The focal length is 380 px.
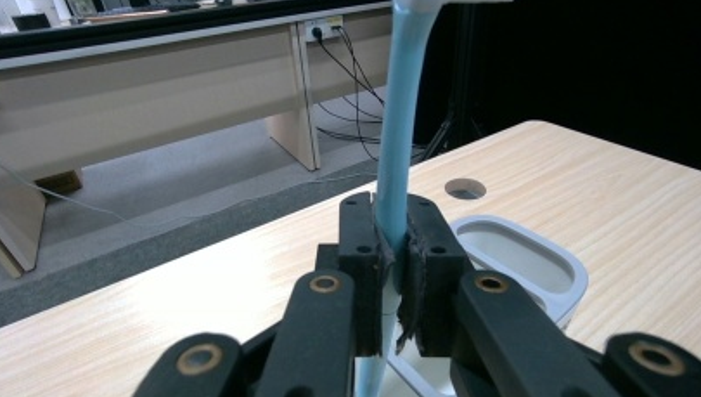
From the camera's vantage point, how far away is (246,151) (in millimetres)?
2158

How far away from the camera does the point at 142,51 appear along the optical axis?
129.1 cm

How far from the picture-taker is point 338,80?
67.42 inches

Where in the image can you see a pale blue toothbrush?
(402, 129)

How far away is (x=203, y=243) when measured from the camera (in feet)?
4.909

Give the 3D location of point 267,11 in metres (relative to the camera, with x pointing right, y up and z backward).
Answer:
(-0.235, 0.529, -1.060)

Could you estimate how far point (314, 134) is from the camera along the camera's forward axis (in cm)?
179.7

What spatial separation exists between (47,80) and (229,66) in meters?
0.577

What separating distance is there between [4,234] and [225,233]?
745 millimetres

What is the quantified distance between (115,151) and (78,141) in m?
0.115

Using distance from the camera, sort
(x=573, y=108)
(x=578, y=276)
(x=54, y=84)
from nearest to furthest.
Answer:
(x=578, y=276)
(x=573, y=108)
(x=54, y=84)

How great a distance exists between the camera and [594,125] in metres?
1.067

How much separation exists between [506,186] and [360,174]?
1397mm

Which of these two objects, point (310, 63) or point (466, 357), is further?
point (310, 63)

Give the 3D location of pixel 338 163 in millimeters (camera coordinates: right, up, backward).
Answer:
(-61, 177, -1922)

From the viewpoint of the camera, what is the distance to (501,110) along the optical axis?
1.353m

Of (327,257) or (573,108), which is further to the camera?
(573,108)

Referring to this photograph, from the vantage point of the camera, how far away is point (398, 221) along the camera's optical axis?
0.091 meters
